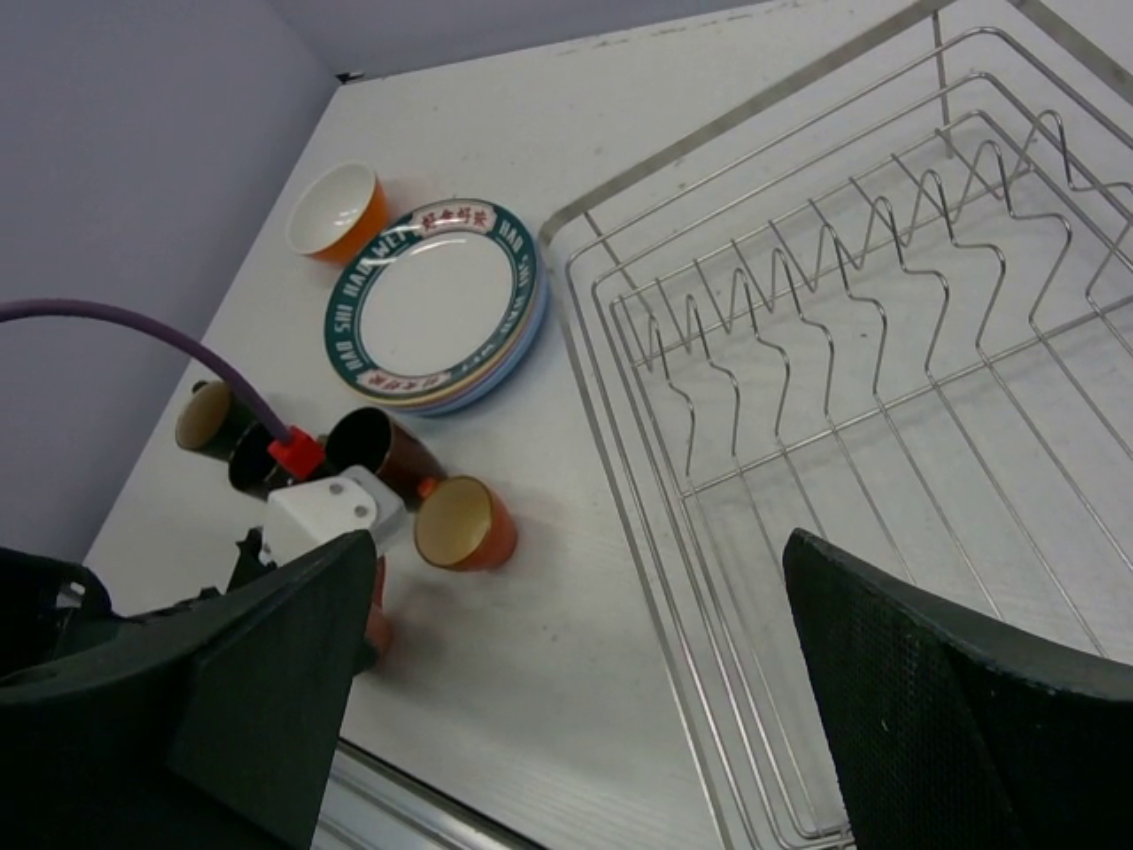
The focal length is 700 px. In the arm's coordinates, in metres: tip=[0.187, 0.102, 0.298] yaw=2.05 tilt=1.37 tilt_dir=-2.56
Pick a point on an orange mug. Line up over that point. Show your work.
Orange mug: pixel (466, 532)
Going straight down, the gripper lands at: (816, 679)
Gap right in the image ≈ -0.201 m
Gap up in the image ≈ 0.097 m
Image right, in the arm's axes = (cos(yaw), sin(yaw)) = (cos(2.05), sin(2.05)) = (-0.461, 0.887)
Image up, in the arm's axes = (-sin(yaw), cos(yaw)) = (-0.887, -0.461)
Move = gap right * image right + gap up * image up = -0.201 * (-0.461, 0.887) + 0.097 * (-0.887, -0.461) = (0.007, -0.223) m
New position = tip + move = (0.187, 0.102) + (0.007, -0.223) = (0.194, -0.121) m
Length of the move = sqrt(0.007^2 + (-0.223)^2) = 0.223 m
Lined up before moving (within 0.02 m)? 0.223 >= 0.02, so no
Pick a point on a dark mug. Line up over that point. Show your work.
Dark mug: pixel (367, 438)
Going straight down, the gripper lands at: (816, 679)
Gap right in the image ≈ -0.287 m
Gap up in the image ≈ 0.180 m
Image right, in the arm's axes = (cos(yaw), sin(yaw)) = (cos(2.05), sin(2.05)) = (-0.461, 0.887)
Image up, in the arm's axes = (-sin(yaw), cos(yaw)) = (-0.887, -0.461)
Move = gap right * image right + gap up * image up = -0.287 * (-0.461, 0.887) + 0.180 * (-0.887, -0.461) = (-0.027, -0.338) m
New position = tip + move = (0.187, 0.102) + (-0.027, -0.338) = (0.160, -0.236) m
Length of the move = sqrt((-0.027)^2 + (-0.338)^2) = 0.339 m
Lined up before moving (within 0.02 m)? 0.339 >= 0.02, so no
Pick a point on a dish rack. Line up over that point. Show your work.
Dish rack: pixel (855, 337)
Going straight down, the gripper lands at: (816, 679)
Gap right in the image ≈ 0.054 m
Gap up in the image ≈ 0.206 m
Image right, in the arm's axes = (cos(yaw), sin(yaw)) = (cos(2.05), sin(2.05)) = (-0.461, 0.887)
Image up, in the arm's axes = (-sin(yaw), cos(yaw)) = (-0.887, -0.461)
Move = gap right * image right + gap up * image up = 0.054 * (-0.461, 0.887) + 0.206 * (-0.887, -0.461) = (-0.208, -0.047) m
New position = tip + move = (0.187, 0.102) + (-0.208, -0.047) = (-0.021, 0.055) m
Length of the move = sqrt((-0.208)^2 + (-0.047)^2) = 0.213 m
Lined up before moving (within 0.02 m)? 0.213 >= 0.02, so no
